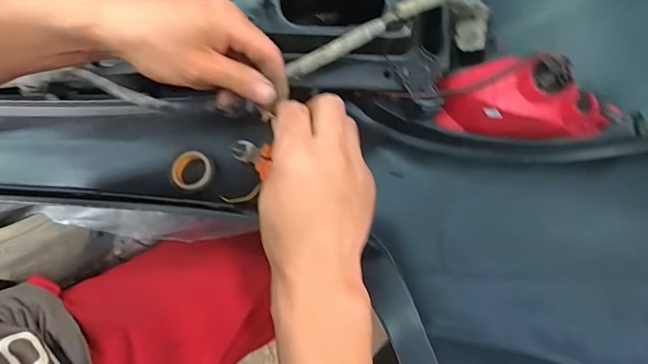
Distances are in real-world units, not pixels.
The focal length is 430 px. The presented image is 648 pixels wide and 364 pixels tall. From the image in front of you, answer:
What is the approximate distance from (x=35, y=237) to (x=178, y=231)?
17.0 cm

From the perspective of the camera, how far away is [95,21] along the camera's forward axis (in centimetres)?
29.8

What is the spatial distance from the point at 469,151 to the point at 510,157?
0.041m

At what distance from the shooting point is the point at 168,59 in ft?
1.029

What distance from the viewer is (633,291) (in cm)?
37.0

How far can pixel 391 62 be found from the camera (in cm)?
42.1

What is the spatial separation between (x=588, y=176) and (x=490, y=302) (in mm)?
152

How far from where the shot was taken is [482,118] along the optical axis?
0.426 metres

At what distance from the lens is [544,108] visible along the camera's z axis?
373 millimetres

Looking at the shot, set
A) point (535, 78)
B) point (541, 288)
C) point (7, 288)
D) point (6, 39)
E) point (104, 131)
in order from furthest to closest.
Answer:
point (104, 131) → point (7, 288) → point (541, 288) → point (535, 78) → point (6, 39)

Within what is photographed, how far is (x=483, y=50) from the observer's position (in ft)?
1.446

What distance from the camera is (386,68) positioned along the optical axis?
42.3 cm

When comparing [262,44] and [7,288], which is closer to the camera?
[262,44]

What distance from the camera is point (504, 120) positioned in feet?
1.369

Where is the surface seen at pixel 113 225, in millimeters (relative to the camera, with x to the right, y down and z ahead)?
(-257, 54, 521)

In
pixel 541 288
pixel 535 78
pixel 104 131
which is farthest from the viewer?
pixel 104 131

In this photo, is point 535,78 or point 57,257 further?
point 57,257

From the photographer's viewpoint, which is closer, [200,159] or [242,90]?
[242,90]

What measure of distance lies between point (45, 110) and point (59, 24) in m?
0.305

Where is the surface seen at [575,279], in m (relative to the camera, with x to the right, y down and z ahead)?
(0.231, 0.090, 0.392)

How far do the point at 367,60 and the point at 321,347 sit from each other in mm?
275

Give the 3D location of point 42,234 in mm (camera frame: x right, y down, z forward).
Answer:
(-341, 64, 518)

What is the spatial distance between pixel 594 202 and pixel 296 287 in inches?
12.00
